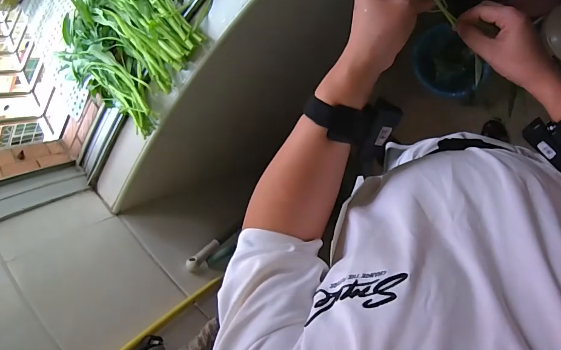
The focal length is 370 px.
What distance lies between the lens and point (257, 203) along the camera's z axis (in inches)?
14.90

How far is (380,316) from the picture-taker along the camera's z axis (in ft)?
0.696

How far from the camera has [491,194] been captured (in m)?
0.283

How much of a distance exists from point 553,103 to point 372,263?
257mm

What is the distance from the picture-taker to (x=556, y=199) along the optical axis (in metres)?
0.263

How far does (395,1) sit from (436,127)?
101.4 centimetres

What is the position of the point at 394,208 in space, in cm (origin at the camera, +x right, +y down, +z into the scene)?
(10.1, 3.0, 31.8)

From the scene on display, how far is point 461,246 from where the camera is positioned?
0.811 feet

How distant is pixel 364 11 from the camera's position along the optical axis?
0.327 m

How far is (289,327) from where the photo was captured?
263mm

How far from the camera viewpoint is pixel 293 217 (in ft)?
1.189

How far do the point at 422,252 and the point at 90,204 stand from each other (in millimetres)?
667

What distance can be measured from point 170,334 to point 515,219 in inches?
21.43

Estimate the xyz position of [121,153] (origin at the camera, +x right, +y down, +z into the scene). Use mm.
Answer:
(-311, -50, 674)

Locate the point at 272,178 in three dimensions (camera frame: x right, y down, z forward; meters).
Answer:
(-0.008, 0.004, 0.371)

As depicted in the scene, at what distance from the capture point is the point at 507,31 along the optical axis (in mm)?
315
